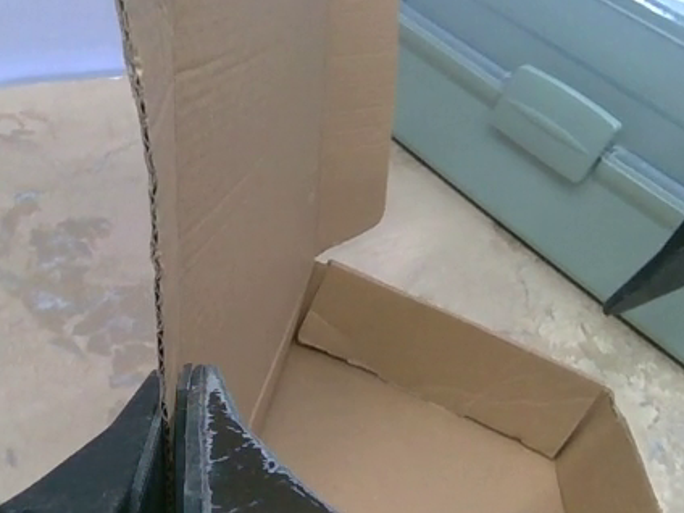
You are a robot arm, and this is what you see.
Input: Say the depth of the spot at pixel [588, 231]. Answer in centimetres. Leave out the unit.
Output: 58.1
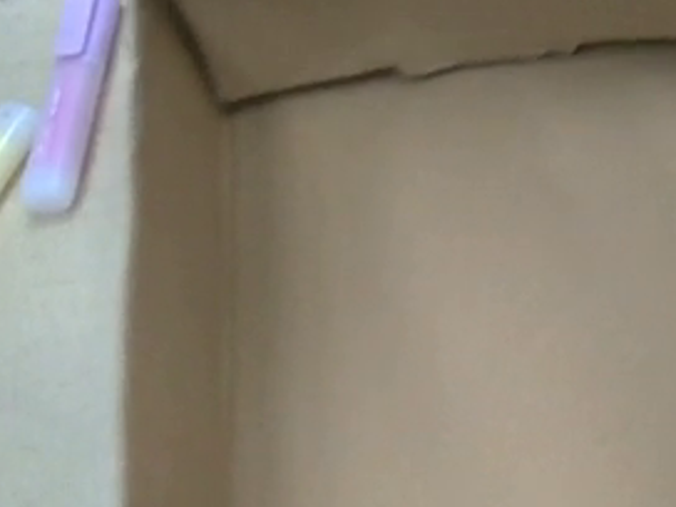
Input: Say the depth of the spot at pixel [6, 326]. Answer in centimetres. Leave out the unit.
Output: 46.5
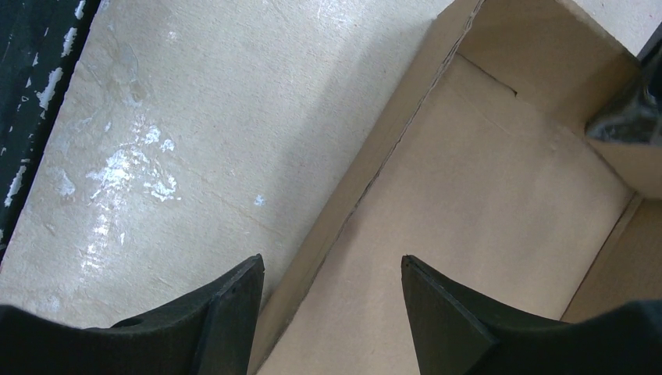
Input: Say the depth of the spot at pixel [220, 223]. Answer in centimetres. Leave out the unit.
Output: 17.1
